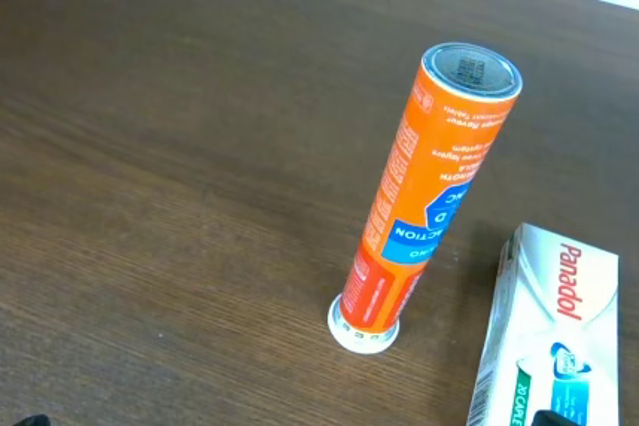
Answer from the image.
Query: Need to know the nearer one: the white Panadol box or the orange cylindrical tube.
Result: It looks like the orange cylindrical tube is nearer.
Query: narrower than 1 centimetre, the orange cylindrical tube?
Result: No.
